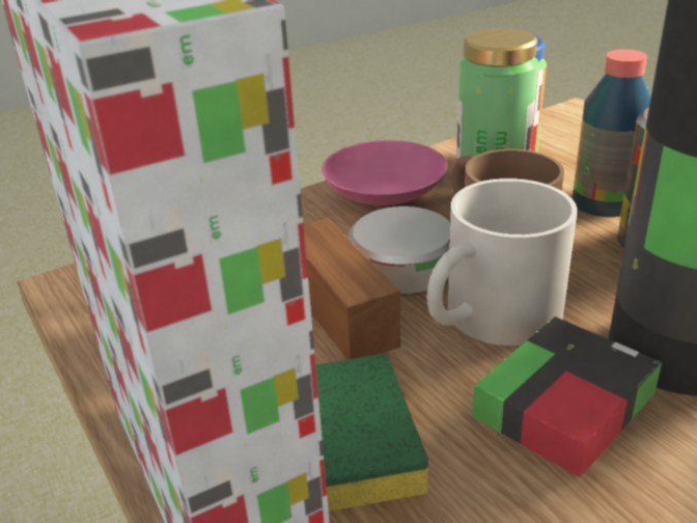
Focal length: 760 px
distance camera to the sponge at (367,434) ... 418 mm
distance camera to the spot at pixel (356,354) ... 506 mm
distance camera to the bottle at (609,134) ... 622 mm
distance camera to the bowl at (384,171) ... 746 mm
